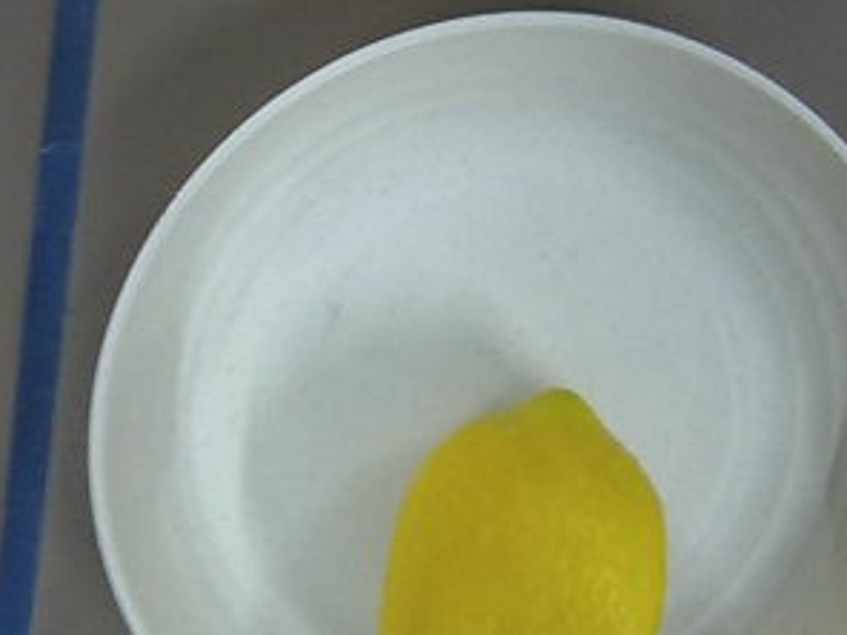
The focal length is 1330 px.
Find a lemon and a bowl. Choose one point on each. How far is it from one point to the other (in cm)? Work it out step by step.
Lemon: pixel (525, 599), depth: about 27.6 cm
Bowl: pixel (499, 207), depth: about 31.8 cm
Offset in the image plane: about 8.3 cm
Depth offset = 31.8 - 27.6 = 4.2 cm
Total distance = sqrt(offset in the image plane^2 + depth offset^2) = sqrt(8.3^2 + 4.2^2) = 9.3 cm
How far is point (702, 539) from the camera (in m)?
0.335
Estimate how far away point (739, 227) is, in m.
0.319
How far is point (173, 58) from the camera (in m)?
0.312
